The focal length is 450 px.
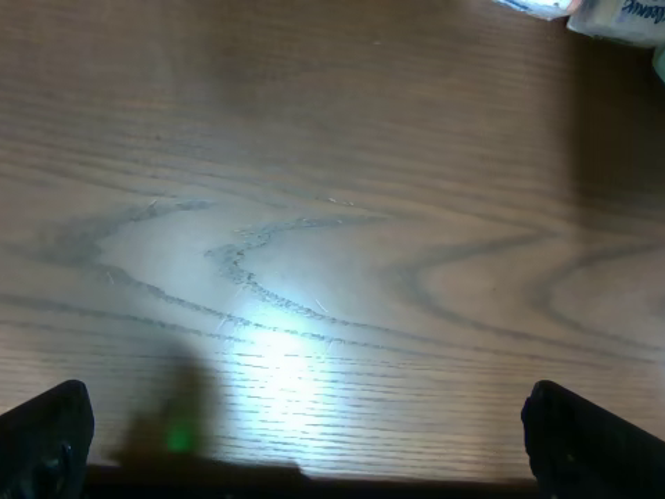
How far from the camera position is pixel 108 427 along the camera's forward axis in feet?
0.928

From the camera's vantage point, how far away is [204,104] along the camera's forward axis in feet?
0.789

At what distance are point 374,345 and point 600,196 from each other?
0.174 metres

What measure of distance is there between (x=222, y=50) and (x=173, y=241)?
10.9 cm

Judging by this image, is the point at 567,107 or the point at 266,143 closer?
the point at 266,143

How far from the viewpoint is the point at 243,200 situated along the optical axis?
258 mm

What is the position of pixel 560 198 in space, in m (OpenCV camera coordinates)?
(0.144, -0.032, 0.294)

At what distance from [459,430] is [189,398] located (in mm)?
193

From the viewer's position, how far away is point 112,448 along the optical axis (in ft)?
0.941

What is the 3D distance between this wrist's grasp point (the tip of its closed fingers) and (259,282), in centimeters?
18.3

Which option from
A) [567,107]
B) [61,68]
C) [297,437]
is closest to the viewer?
[61,68]

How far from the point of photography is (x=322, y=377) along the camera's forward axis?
0.300m

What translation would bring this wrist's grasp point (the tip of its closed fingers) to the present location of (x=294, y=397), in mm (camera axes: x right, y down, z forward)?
(-19, 65, 205)

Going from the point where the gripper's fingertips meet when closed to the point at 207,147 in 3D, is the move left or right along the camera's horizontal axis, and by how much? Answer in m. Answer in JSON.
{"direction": "left", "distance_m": 0.063}

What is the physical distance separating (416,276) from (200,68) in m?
0.177

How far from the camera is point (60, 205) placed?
0.792 ft

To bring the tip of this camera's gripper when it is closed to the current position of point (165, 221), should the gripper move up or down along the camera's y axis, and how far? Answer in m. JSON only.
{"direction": "up", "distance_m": 0.050}

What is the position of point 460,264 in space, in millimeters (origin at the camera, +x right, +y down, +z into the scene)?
(82, 9, 295)

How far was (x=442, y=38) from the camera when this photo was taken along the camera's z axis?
25.4 centimetres

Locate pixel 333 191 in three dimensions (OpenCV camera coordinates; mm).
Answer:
(0, -34, 267)

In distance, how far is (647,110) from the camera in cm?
28.8

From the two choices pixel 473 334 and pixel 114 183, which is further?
pixel 473 334

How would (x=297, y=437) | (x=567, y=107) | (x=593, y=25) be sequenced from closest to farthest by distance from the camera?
(x=593, y=25)
(x=567, y=107)
(x=297, y=437)

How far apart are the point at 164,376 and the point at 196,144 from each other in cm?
14.7

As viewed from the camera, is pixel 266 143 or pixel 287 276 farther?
pixel 287 276

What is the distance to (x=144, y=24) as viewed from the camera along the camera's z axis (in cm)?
22.4

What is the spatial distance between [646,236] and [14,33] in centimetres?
39.6
